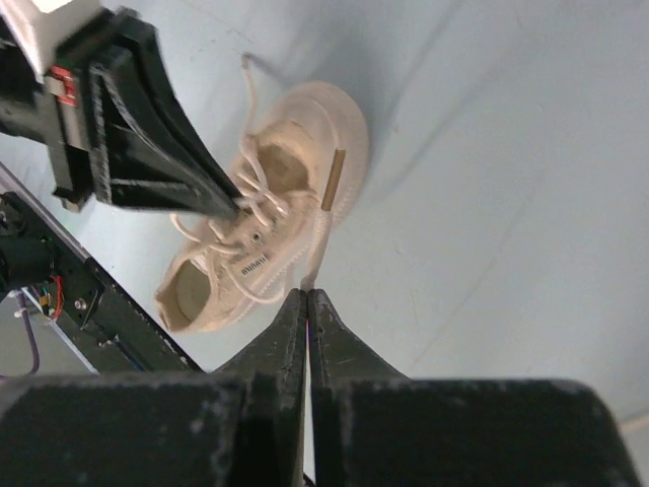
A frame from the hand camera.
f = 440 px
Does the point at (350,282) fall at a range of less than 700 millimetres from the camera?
Yes.

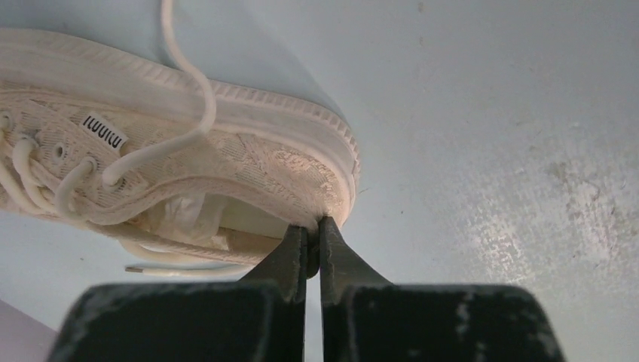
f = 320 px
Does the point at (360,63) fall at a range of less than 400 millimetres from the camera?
Yes.

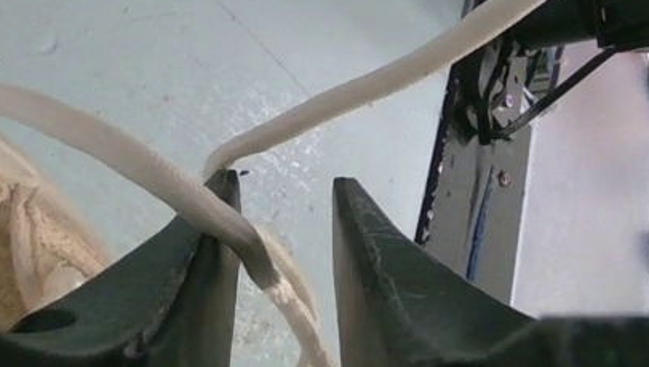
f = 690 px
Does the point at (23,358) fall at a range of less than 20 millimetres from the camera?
No.

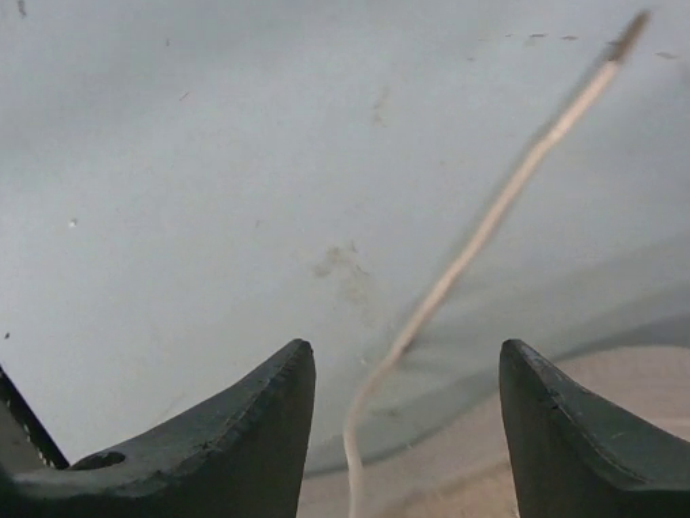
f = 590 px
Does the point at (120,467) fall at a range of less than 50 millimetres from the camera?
No.

